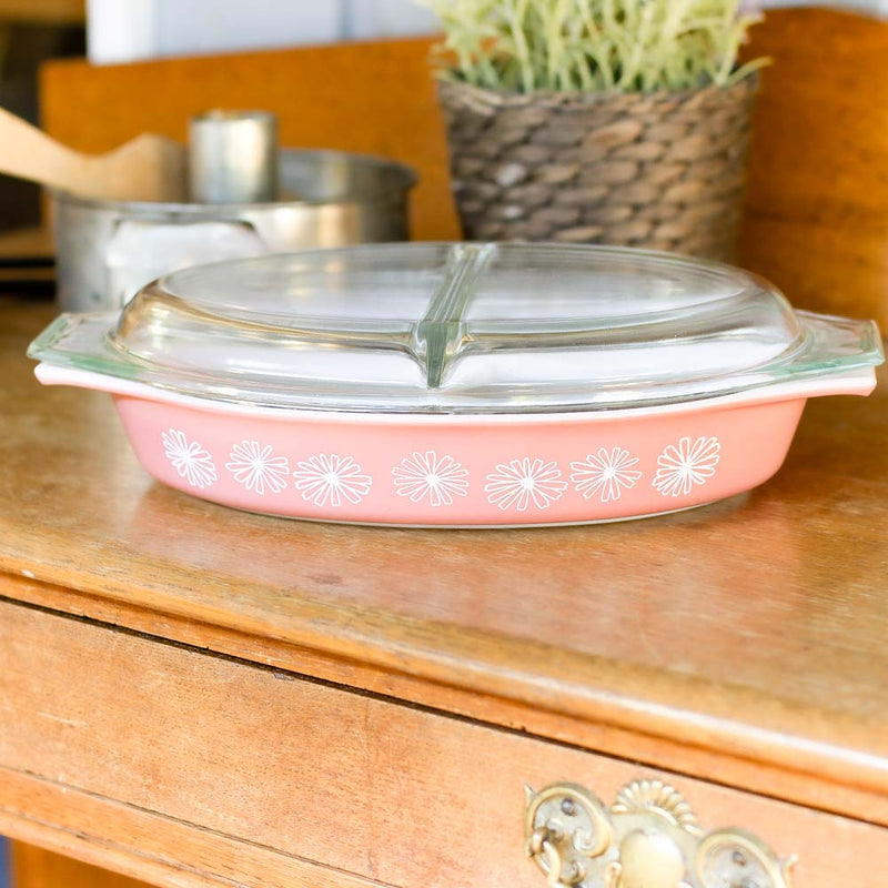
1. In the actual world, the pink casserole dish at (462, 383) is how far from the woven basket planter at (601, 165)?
My estimate is 10.8 in.
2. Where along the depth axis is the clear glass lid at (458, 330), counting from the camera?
I'd say 27.4 in.
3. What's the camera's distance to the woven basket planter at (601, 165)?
Maybe 36.0 in.
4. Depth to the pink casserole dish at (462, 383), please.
It's 26.6 in away.
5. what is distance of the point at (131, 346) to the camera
I'd estimate 28.5 in.
